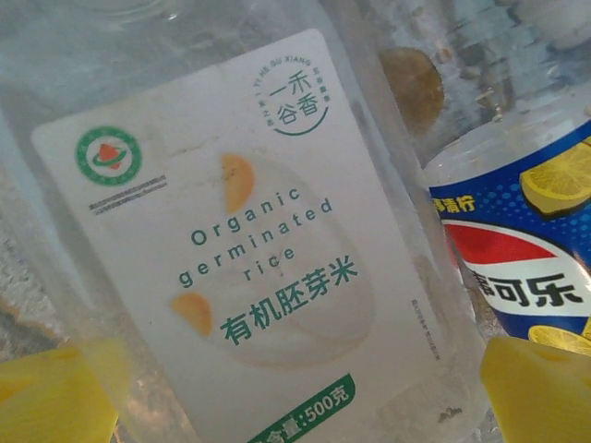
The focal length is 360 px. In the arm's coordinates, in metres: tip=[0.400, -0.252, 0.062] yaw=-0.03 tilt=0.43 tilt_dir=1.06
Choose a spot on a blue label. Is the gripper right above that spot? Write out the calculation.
Blue label: pixel (518, 219)
Spot straight below the gripper: (305, 358)
Offset right in the picture ≈ 0.054 m
Offset up in the picture ≈ 0.036 m
Picture right, in the arm's axes = (cos(yaw), sin(yaw)) = (cos(-0.03), sin(-0.03)) = (1.000, -0.030)
Picture up, in the arm's axes = (-sin(yaw), cos(yaw)) = (0.030, 1.000)
Move = offset right * picture right + offset up * picture up = 0.054 * (1.000, -0.030) + 0.036 * (0.030, 1.000) = (0.055, 0.034) m
New position = tip + move = (0.400, -0.252) + (0.055, 0.034) = (0.455, -0.218) m
Distance to move = sqrt(0.055^2 + 0.034^2) = 0.065 m
Lined up (within 0.02 m)? 0.065 >= 0.02, so no
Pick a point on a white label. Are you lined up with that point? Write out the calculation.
White label: pixel (223, 191)
Spot straight below the gripper: (305, 358)
Offset right in the picture ≈ -0.019 m
Offset up in the picture ≈ 0.043 m
Picture right, in the arm's axes = (cos(yaw), sin(yaw)) = (cos(-0.03), sin(-0.03)) = (1.000, -0.030)
Picture up, in the arm's axes = (-sin(yaw), cos(yaw)) = (0.030, 1.000)
Move = offset right * picture right + offset up * picture up = -0.019 * (1.000, -0.030) + 0.043 * (0.030, 1.000) = (-0.018, 0.044) m
New position = tip + move = (0.400, -0.252) + (-0.018, 0.044) = (0.382, -0.208) m
Distance to move = sqrt((-0.018)^2 + 0.044^2) = 0.048 m
Lined up (within 0.02 m)? 0.048 >= 0.02, so no
